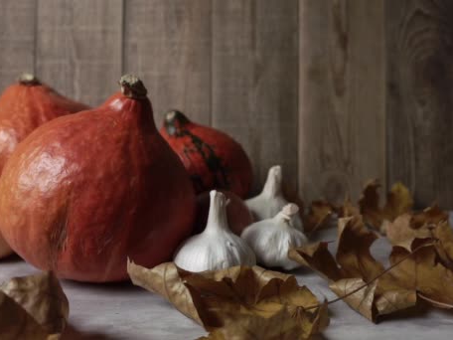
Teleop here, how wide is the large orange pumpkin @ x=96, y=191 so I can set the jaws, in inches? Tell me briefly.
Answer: That'd be about 5.4 inches.
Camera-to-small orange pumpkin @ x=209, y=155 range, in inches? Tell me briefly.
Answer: Close to 27.3 inches.
